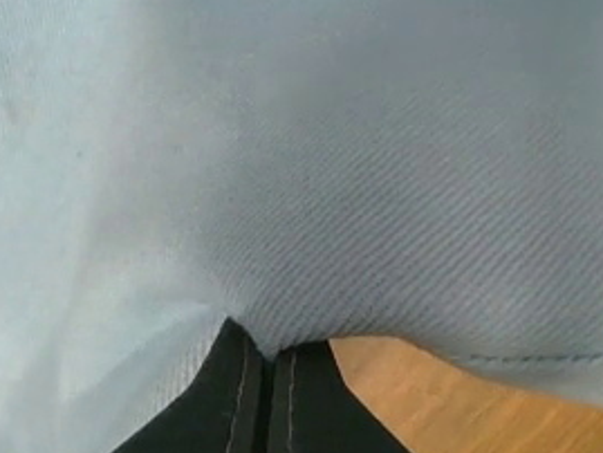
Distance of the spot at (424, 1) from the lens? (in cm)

roughly 17.1 cm

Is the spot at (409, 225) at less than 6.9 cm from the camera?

no

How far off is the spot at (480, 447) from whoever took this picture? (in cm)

roughly 26.8 cm

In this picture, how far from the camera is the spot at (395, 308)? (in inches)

roughly 5.5 in

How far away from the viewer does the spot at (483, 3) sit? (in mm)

roughly 171 mm

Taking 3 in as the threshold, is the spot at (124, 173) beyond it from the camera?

yes

